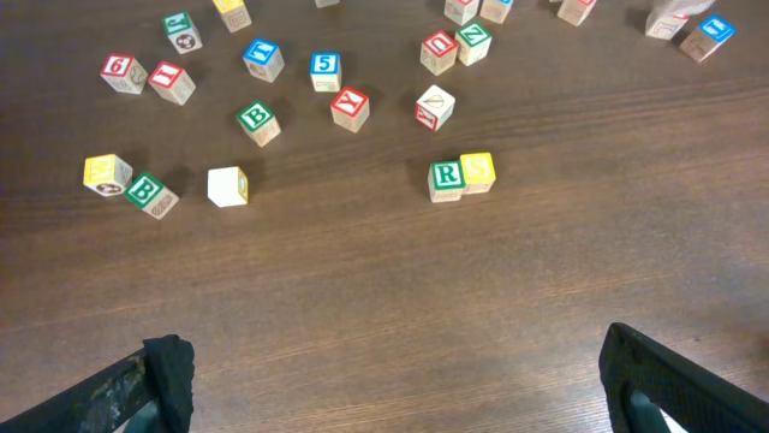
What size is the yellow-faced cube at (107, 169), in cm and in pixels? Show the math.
True span ≈ 4.2 cm
Edge pixels: (107, 155), (107, 196)
Span in the image = 196 − 155 = 41 px
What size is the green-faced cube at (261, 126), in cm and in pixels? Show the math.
True span ≈ 4.1 cm
Edge pixels: (247, 107), (272, 139)
Span in the image = √((272 − 247)² + (139 − 107)²) = 41 px
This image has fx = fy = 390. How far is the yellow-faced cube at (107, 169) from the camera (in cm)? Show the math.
Distance = focal length × true span / span in the image = 390 × 4.2 / 41 = 40.0 cm
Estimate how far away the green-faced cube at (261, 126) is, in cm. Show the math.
Distance = focal length × true span / span in the image = 390 × 4.1 / 41 = 39.0 cm
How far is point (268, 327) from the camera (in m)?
0.362
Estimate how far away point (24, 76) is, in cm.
46.4
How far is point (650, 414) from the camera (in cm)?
7.9
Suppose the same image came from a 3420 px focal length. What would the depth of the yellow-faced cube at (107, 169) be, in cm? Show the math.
Distance = focal length × true span / span in the image = 3420 × 4.2 / 41 = 350.3 cm
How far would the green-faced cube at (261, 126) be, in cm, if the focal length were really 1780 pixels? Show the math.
Distance = focal length × true span / span in the image = 1780 × 4.1 / 41 = 178.0 cm
